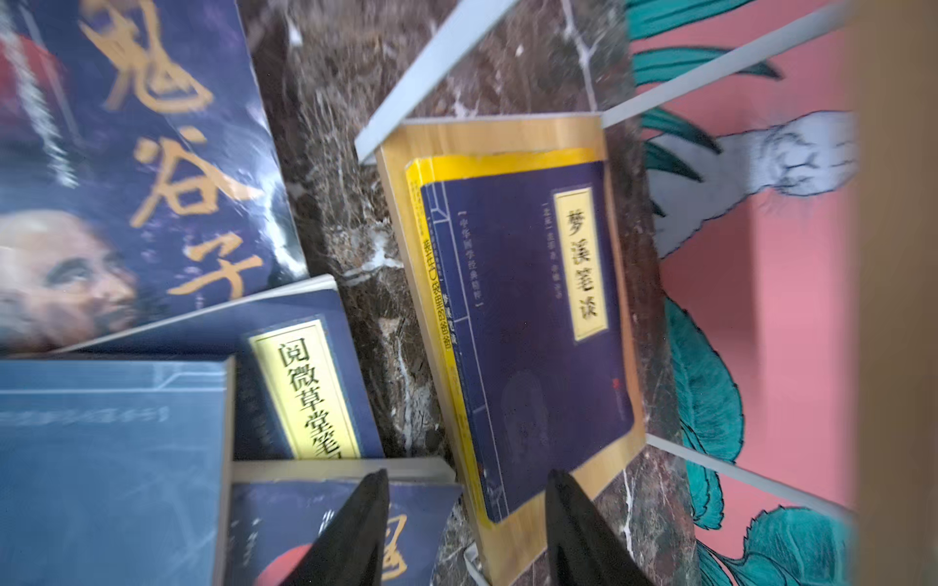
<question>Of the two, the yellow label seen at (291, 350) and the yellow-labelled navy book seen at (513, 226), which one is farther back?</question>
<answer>yellow-labelled navy book</answer>
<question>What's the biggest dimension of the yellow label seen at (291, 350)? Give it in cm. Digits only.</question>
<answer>7.2</answer>
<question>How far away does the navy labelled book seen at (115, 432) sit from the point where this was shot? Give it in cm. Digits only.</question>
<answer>11.5</answer>
